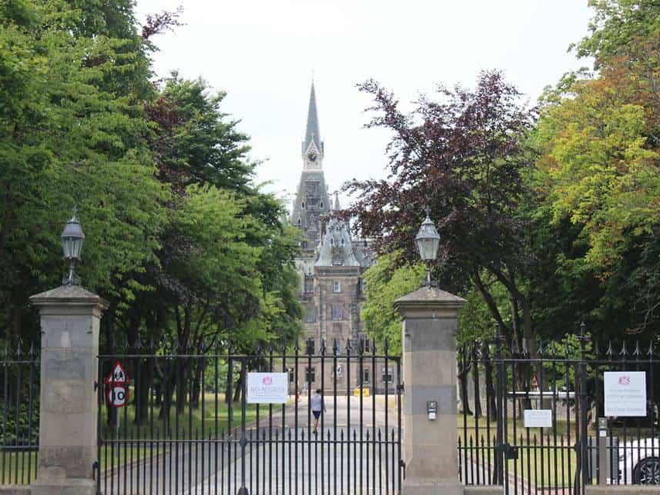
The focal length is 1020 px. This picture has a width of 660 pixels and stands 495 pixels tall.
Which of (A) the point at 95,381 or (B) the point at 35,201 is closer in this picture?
(A) the point at 95,381

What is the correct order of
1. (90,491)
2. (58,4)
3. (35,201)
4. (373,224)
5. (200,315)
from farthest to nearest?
(200,315), (373,224), (58,4), (35,201), (90,491)

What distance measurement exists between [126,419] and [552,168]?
20.1 meters

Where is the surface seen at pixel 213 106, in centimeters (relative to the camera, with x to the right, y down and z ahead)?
(-518, -630, 4548)

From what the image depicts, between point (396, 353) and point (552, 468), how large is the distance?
1468 inches

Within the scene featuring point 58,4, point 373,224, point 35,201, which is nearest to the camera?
point 35,201

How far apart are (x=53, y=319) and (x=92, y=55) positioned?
12.9 m

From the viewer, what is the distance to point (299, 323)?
70795 millimetres

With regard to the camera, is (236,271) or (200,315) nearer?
(236,271)

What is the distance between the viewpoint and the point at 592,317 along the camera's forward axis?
35149 mm

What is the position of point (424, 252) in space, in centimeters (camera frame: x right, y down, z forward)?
(145, 8, 1567)

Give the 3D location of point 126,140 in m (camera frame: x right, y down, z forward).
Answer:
(-5.58, -2.94, 27.93)

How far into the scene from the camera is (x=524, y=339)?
3741cm

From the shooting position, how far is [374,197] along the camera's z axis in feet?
110

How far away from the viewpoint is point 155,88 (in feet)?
116

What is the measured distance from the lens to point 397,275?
58821mm

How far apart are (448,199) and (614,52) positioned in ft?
28.1

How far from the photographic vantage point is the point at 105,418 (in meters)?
43.6

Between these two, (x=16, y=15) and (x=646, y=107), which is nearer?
(x=16, y=15)

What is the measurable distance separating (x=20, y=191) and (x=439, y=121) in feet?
52.7

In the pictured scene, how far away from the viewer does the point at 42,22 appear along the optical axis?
24124 mm

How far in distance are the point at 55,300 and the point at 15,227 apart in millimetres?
7836

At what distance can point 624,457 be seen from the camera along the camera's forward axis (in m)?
15.3
